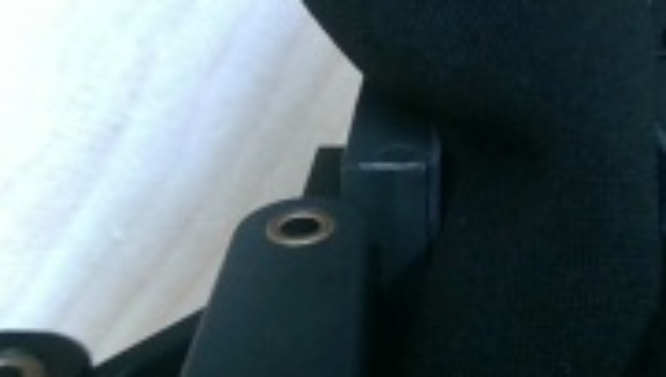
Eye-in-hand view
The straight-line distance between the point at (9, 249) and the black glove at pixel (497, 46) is 164 millimeters.
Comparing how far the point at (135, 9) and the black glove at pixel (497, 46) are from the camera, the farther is the point at (135, 9).
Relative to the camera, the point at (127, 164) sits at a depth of 221 millimeters.
